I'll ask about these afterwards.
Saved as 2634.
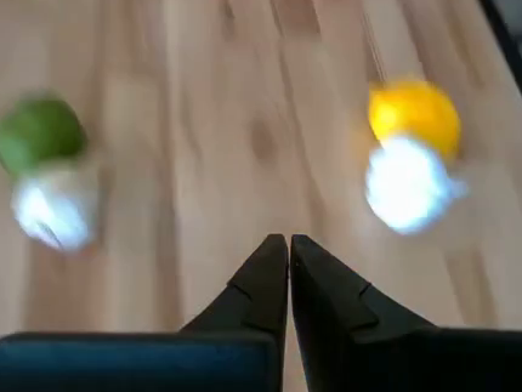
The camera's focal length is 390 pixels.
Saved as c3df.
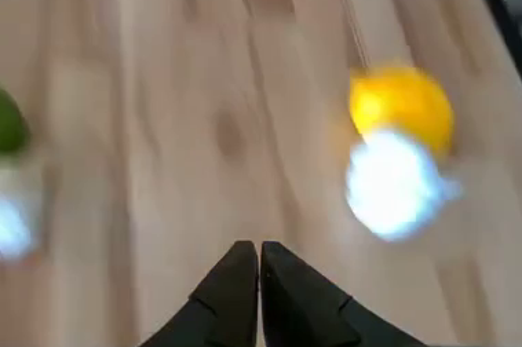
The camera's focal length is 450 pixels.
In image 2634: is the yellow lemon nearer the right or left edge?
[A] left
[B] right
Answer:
B
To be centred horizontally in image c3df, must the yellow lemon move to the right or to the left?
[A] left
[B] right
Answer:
A
